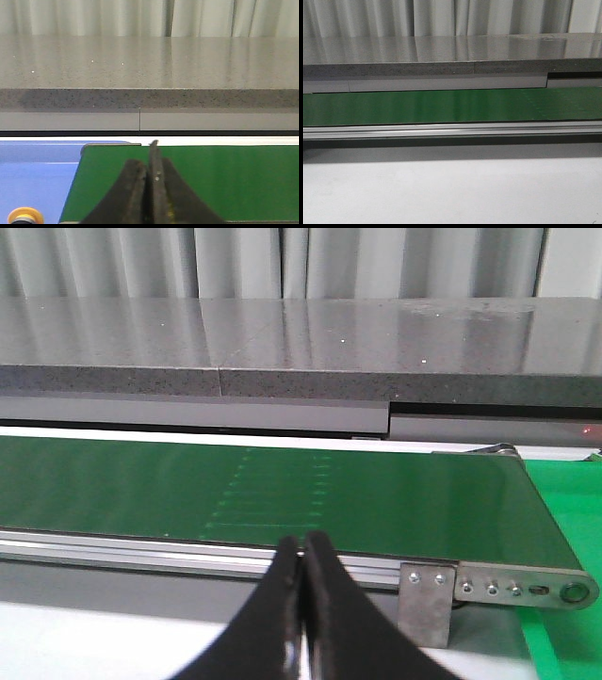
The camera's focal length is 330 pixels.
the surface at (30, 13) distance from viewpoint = 113.3 cm
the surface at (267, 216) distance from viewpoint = 31.4 cm
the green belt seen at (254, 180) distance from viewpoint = 37.3 cm
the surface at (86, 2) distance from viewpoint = 113.1 cm
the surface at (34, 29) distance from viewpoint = 115.6 cm
